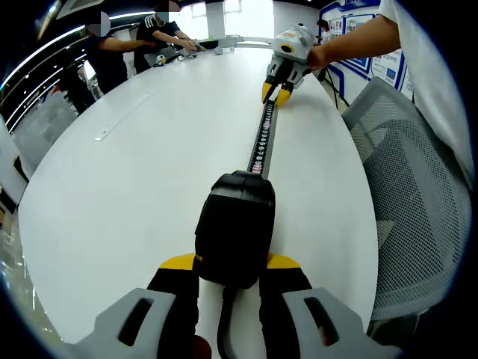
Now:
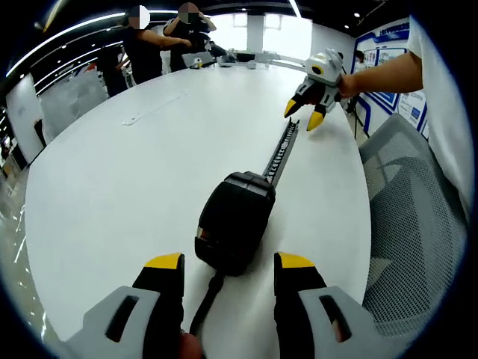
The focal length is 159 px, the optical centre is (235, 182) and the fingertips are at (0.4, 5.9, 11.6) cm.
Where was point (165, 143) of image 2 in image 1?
[141, 150]
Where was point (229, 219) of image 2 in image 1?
[229, 238]
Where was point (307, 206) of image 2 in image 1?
[304, 188]
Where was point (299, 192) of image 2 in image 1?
[293, 174]
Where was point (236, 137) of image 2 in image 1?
[213, 127]
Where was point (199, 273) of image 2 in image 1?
[208, 282]
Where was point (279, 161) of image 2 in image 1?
[265, 143]
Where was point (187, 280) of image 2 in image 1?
[201, 283]
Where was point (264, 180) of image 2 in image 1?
[258, 178]
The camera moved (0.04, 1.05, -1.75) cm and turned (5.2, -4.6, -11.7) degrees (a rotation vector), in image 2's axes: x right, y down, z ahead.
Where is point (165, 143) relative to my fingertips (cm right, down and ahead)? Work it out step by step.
Match in image 1: (141, 150)
Lens distortion: too large to triangulate
Depth by eye ≈ 28.1 cm
Right of the camera ≈ -13.7 cm
Down from the camera ≈ -7.6 cm
Offset = (right, down, depth) - fingertips = (-13.7, -7.6, 28.1) - (0.4, 5.9, 11.6) = (-14.1, -13.5, 16.5) cm
Between the fingers? no
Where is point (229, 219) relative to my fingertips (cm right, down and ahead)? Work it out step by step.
Match in image 1: (229, 238)
Lens distortion: small
With the camera's turn undone = (229, 238) rotated by (-5.2, 4.6, 11.7) degrees = (229, 253)
Disparity in y = 253 - 219 = 34 px
Pixels from centre = 253 - 182 = 71 px
Depth = (focal length × move down - pixels from centre × move ahead) / disparity = (159 × 1.05 - 71 × (-1.75)) / 34 = (166.95 - (-124.25)) / 34 = 291.2 / 34 = 8.6 cm
Right of the camera = (x - centre x) × depth / focal length = (229 - 235) × 8.6 / 159 = -0.3 cm
Down from the camera = (y - centre y) × depth / focal length = (219 - 182) × 8.6 / 159 = 2.0 cm
Offset = (right, down, depth) - fingertips = (-0.3, 2.0, 8.6) - (0.4, 5.9, 11.6) = (-0.7, -3.9, -3.0) cm
Between the fingers? no
